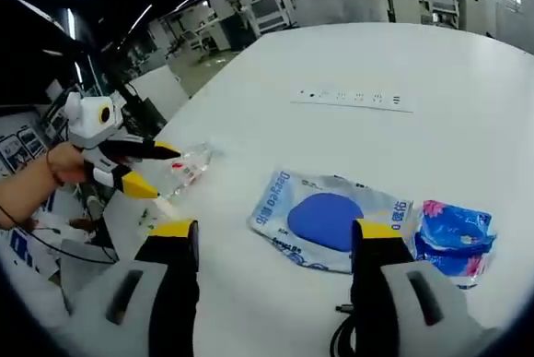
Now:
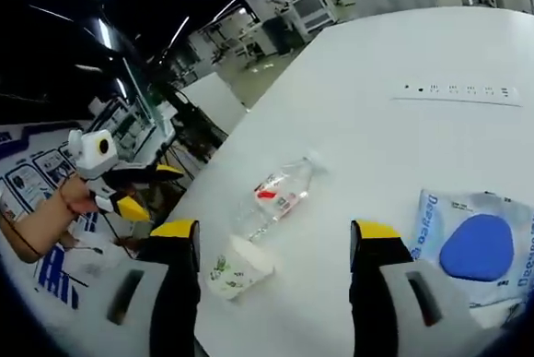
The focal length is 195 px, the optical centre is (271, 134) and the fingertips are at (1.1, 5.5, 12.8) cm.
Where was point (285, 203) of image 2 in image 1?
[190, 172]
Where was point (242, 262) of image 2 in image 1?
[160, 213]
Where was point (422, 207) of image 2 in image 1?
[273, 179]
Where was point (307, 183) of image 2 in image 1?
[208, 160]
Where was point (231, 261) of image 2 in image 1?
[152, 212]
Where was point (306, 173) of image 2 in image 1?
[206, 153]
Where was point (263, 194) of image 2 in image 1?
[176, 165]
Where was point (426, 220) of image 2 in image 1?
[276, 188]
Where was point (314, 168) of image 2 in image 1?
[213, 150]
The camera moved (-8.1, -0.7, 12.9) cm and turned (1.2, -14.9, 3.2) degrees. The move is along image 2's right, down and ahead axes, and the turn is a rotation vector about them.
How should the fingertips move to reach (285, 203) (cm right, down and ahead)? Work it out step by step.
Match in image 1: (190, 172)
Lens distortion: too large to triangulate
Depth ≈ 26.7 cm
Right of the camera ≈ 2.1 cm
Down from the camera ≈ 9.9 cm
Offset = (right, down, depth) - fingertips = (2.1, 9.9, 26.7) - (1.1, 5.5, 12.8) = (1.0, 4.4, 13.9) cm
Between the fingers? no
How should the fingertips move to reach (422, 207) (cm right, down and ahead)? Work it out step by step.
Match in image 1: (273, 179)
Lens distortion: too large to triangulate
Depth ≈ 15.3 cm
Right of the camera ≈ 16.4 cm
Down from the camera ≈ 7.9 cm
Offset = (right, down, depth) - fingertips = (16.4, 7.9, 15.3) - (1.1, 5.5, 12.8) = (15.3, 2.4, 2.5) cm
Between the fingers? no
